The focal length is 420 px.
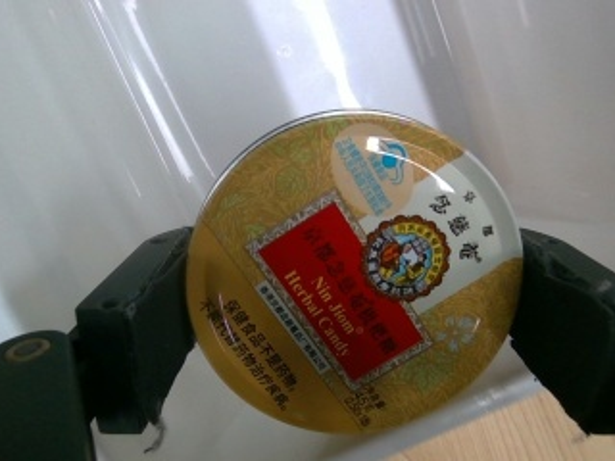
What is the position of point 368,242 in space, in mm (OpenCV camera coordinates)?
(10, 2, 71)

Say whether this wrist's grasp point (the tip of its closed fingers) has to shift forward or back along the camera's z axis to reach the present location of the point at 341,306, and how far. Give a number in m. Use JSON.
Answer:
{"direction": "back", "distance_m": 0.038}

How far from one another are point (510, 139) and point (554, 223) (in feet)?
0.169

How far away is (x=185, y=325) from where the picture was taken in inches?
3.12

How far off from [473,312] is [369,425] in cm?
3.0

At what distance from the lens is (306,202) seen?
0.224 feet

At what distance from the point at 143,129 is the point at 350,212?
162 mm

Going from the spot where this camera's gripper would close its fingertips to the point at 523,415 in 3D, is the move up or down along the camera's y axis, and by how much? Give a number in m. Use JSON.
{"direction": "down", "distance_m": 0.102}

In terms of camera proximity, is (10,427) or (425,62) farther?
(425,62)

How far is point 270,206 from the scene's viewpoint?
0.068 meters

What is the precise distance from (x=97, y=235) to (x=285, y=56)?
12.6cm

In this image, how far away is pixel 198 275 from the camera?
72 millimetres

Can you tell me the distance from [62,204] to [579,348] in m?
0.215

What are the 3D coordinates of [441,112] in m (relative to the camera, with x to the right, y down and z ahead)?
(0.066, -0.059, 0.206)

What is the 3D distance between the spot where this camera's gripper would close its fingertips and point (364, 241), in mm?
42

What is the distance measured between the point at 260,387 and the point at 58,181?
0.174 meters

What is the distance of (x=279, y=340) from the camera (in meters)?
0.075

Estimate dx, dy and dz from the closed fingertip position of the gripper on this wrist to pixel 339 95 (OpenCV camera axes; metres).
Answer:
(0.005, -0.072, 0.090)

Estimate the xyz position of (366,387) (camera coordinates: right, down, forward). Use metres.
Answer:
(0.011, 0.030, 0.079)

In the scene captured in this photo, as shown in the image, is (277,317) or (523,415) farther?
(523,415)

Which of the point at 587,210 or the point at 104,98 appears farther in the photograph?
the point at 587,210

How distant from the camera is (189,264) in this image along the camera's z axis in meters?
0.072

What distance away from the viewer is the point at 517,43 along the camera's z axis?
0.203 metres

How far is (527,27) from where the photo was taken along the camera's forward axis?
7.94 inches

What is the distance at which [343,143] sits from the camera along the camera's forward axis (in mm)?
66

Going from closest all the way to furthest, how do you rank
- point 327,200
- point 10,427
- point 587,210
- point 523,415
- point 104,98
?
point 10,427
point 327,200
point 104,98
point 587,210
point 523,415

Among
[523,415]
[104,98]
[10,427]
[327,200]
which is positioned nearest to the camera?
[10,427]
